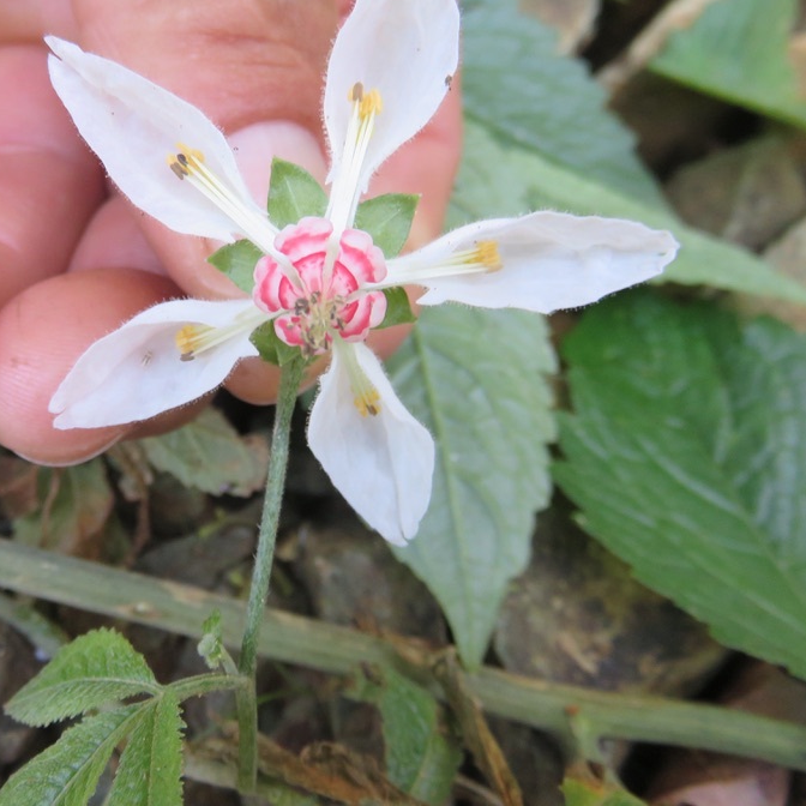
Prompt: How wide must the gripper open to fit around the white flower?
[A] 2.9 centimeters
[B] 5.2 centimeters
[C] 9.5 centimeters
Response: B

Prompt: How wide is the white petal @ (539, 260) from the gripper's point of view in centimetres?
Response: 0.8 centimeters

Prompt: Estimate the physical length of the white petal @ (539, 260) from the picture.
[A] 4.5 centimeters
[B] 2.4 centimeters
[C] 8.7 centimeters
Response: B

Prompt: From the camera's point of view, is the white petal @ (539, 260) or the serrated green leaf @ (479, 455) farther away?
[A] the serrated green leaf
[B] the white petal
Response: A

